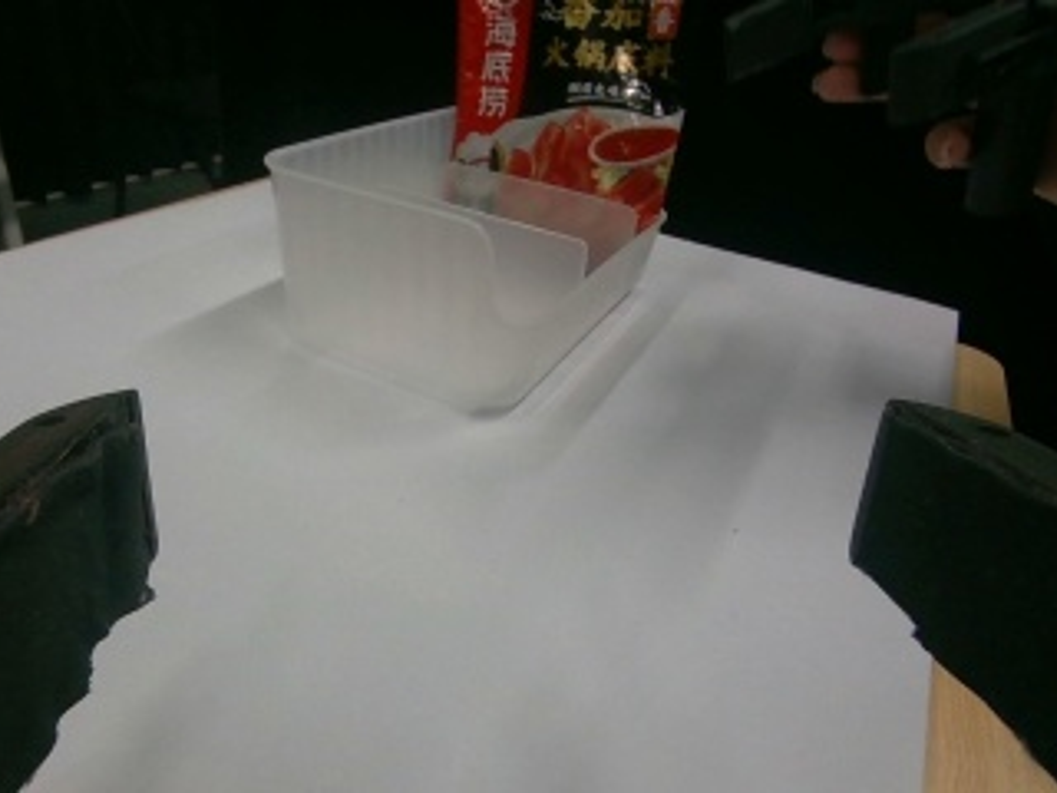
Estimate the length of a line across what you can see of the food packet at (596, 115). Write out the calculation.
Actual span ~ 13.6 cm
Edge pixels: (457, 115), (682, 115)
Span in pixels = 682 - 457 = 225 px
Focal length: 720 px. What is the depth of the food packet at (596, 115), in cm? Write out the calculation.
Distance from the camera = focal length * actual span / span in pixels = 720 * 13.6 / 225 = 43.5 cm
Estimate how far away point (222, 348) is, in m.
0.36
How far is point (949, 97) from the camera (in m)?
0.21
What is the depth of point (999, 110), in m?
0.28
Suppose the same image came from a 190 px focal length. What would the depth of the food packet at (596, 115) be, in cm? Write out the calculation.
Distance from the camera = focal length * actual span / span in pixels = 190 * 13.6 / 225 = 11.5 cm
